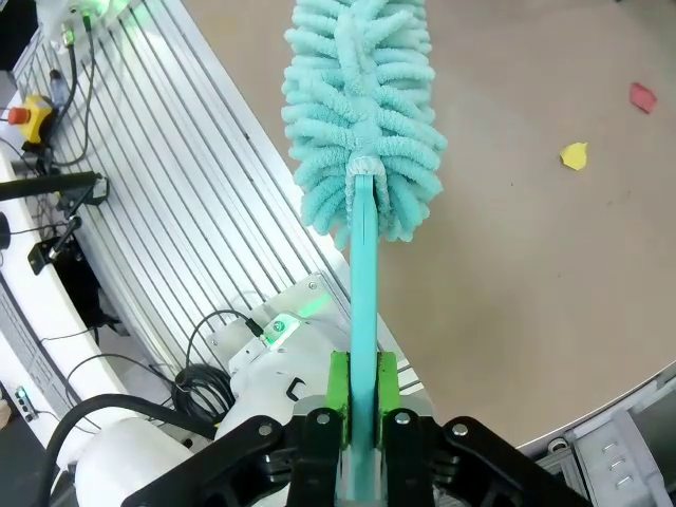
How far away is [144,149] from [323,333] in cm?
42.0

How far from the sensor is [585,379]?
13.82 inches

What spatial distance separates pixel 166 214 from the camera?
1.914 feet

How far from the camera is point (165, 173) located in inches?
22.25

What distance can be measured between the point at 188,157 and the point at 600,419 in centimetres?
163.2

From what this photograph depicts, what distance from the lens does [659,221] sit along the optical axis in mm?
290

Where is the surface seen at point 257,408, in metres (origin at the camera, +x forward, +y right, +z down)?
(0.376, -0.083, 0.154)

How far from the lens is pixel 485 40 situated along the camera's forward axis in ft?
0.968

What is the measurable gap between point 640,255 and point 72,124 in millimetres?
920

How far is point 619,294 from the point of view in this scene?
32.0 centimetres

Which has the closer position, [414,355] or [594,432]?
[414,355]

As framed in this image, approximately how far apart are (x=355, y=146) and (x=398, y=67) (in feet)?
0.121

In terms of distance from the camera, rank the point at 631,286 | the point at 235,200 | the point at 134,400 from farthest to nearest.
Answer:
the point at 235,200 → the point at 134,400 → the point at 631,286

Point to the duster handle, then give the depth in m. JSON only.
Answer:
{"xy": [363, 276], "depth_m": 0.126}

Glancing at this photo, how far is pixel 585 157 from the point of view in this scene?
299 mm

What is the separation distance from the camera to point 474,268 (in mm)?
354

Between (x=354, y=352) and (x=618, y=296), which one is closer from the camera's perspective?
(x=354, y=352)

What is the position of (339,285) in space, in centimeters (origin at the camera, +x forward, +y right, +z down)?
(53.5, 0.5, 3.4)
